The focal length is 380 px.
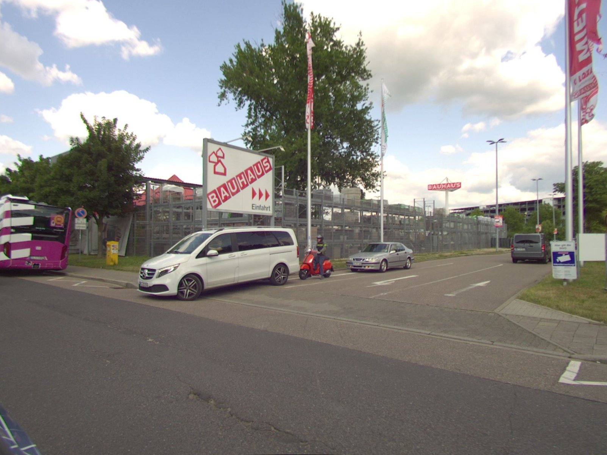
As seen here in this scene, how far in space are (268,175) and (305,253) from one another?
5434mm

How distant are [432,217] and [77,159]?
3154 cm

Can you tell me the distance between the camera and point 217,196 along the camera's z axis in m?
16.0

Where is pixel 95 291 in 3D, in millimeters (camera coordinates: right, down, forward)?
(-6527, 1941, 11791)

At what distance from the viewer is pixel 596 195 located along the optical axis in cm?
2501

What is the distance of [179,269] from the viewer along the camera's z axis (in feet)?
32.1

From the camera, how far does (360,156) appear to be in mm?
34675

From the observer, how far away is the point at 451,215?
47191mm

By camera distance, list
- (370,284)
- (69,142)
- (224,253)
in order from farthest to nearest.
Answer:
(69,142), (370,284), (224,253)

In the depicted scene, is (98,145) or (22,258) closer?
(22,258)

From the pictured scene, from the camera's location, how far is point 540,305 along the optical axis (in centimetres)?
852

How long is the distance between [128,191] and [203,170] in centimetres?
1337

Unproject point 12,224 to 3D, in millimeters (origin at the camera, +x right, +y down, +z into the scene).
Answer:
(-11958, -129, 15365)

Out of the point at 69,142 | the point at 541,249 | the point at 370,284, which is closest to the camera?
the point at 370,284

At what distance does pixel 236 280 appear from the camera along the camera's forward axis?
11023 mm

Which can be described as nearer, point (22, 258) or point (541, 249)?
point (22, 258)

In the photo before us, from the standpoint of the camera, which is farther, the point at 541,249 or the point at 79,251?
the point at 79,251

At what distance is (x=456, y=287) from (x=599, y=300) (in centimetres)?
371

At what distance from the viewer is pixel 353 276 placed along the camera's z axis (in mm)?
16198

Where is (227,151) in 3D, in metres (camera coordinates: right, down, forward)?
(-3.33, -3.24, 16.55)

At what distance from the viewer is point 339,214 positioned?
1069 inches

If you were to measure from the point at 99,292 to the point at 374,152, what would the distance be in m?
27.3

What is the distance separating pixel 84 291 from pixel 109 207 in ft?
56.3
